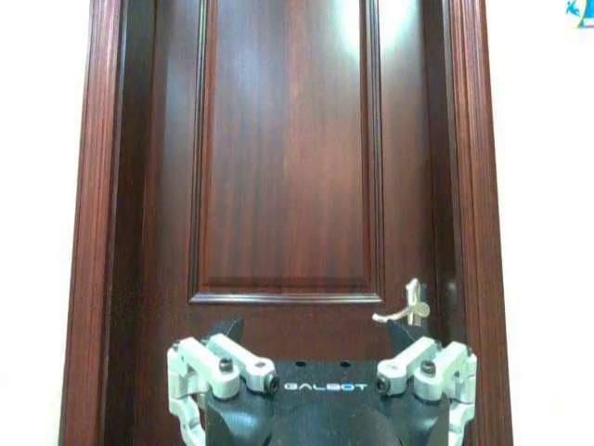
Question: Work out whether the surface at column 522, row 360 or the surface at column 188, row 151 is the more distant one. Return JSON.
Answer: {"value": "surface at column 188, row 151"}

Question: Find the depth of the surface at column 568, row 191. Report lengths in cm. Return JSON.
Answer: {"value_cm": 55.9}

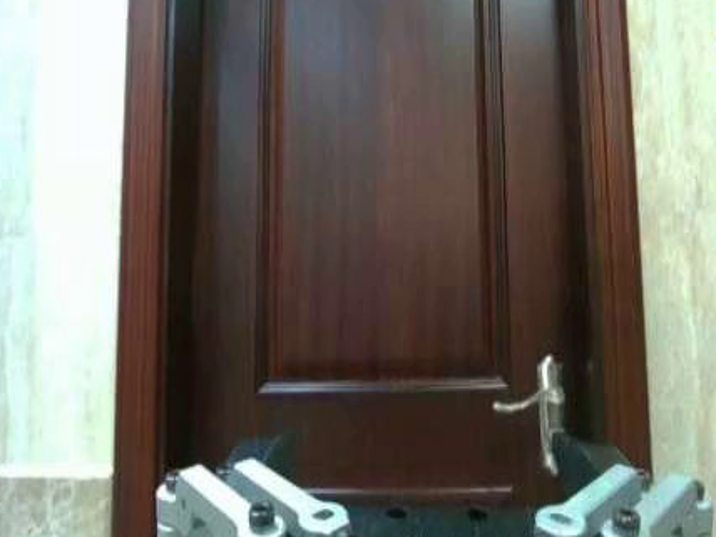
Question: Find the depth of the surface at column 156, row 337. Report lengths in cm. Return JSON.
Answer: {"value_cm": 86.2}

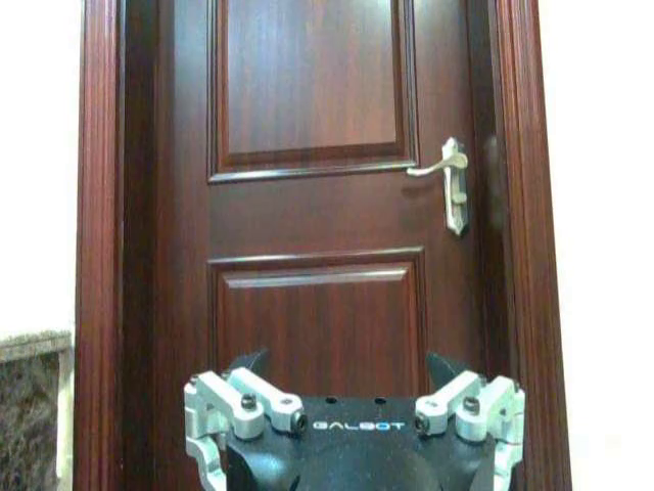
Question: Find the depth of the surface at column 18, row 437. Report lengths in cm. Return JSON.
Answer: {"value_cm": 48.4}

